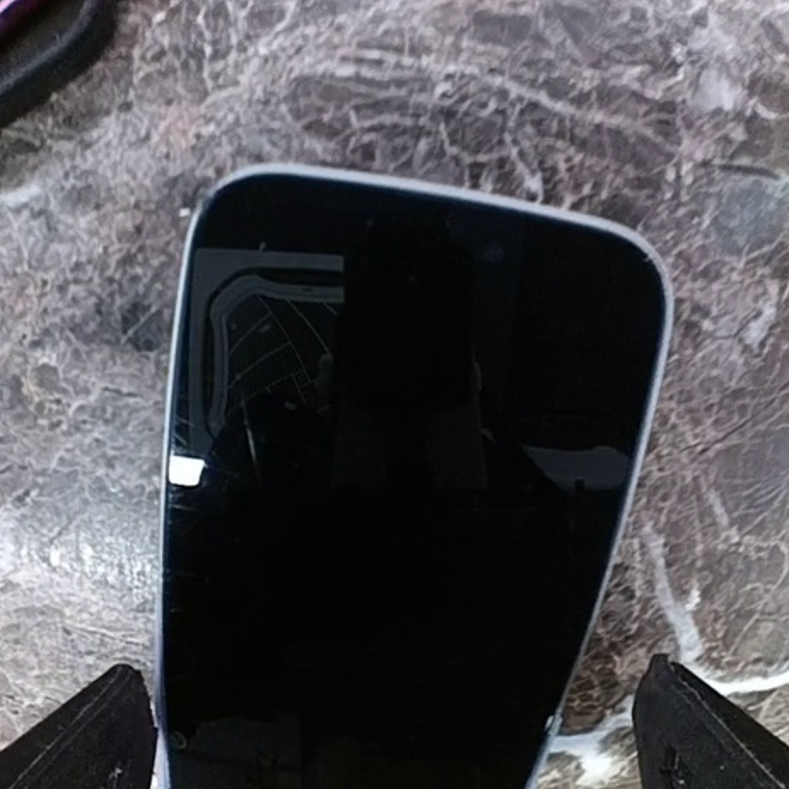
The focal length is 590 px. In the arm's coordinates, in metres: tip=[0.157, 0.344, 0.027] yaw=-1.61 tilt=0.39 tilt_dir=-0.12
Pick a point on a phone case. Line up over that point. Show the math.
Phone case: pixel (58, 41)
Going straight down, the gripper lands at: (395, 690)
Error right in the image: about -0.065 m
Error up in the image: about 0.124 m
Image right, in the arm's axes = (cos(yaw), sin(yaw)) = (cos(-1.61), sin(-1.61)) = (-0.039, -0.999)
Image up, in the arm's axes = (-sin(yaw), cos(yaw)) = (0.999, -0.039)
Move = error right * image right + error up * image up = -0.065 * (-0.039, -0.999) + 0.124 * (0.999, -0.039) = (0.126, 0.060) m
Goal = tip + move = (0.157, 0.344) + (0.126, 0.060) = (0.283, 0.404) m
Distance to move = sqrt(0.126^2 + 0.060^2) = 0.140 m
Lined up before moving (within 0.02 m)? 0.140 >= 0.02, so no
